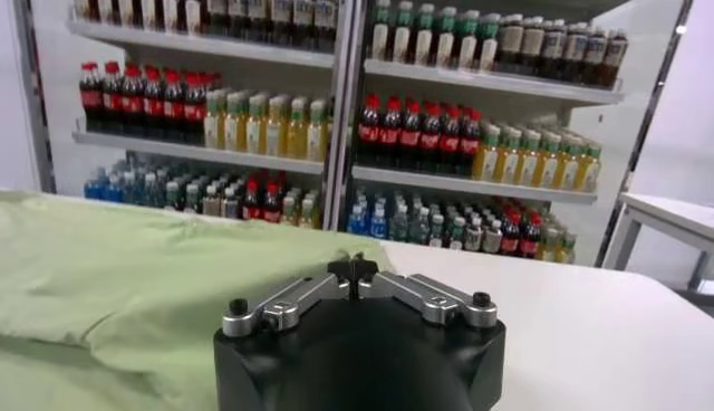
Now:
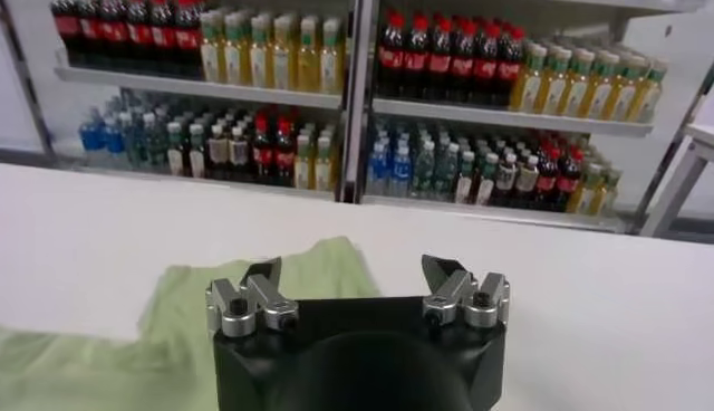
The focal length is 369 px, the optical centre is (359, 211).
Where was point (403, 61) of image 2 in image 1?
[378, 136]
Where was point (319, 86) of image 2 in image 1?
[305, 154]
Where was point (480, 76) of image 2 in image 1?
[445, 149]
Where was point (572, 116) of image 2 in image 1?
[527, 185]
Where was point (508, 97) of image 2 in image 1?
[470, 168]
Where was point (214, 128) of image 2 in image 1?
[209, 189]
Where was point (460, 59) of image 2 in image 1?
[427, 135]
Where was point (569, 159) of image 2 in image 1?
[530, 224]
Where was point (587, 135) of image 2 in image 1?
[546, 205]
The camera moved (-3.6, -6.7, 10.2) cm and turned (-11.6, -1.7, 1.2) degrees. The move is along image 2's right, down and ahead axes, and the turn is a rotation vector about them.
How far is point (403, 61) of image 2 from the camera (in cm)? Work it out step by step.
In image 1: (378, 136)
Lens distortion: small
Without the rotation = (378, 136) rotated by (11.6, 1.7, -1.2) degrees = (388, 53)
Disparity in x = 388 - 403 = -15 px
Pixels from centre = 388 - 359 = 29 px
Depth = (focal length · move right - pixels from centre · move ahead) / disparity = (369 · (-3.6) - 29 · 10.2) / (-15) = (-1328.4 - 295.8) / (-15) = -1624.2 / (-15) = 108.3 cm
